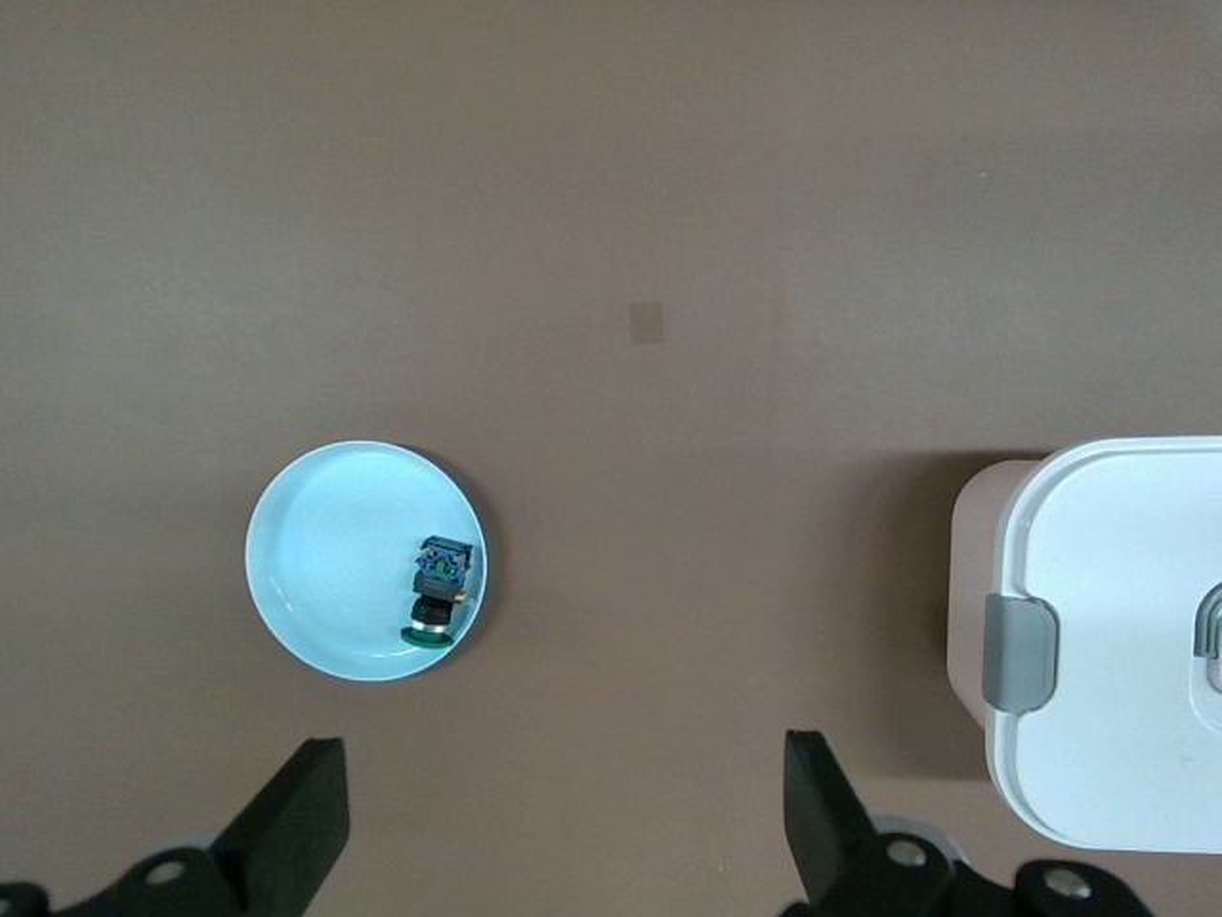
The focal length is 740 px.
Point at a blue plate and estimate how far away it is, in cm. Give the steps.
Location: (340, 524)
Opposite edges: (366, 442), (366, 681)
Span in the image = 681 - 442 = 239 px
True span: about 18.4 cm
Depth = focal length * true span / span in the image = 740 * 18.4 / 239 = 57.0 cm
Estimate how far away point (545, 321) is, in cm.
55.0
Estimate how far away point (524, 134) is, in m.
0.54
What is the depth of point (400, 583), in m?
0.57
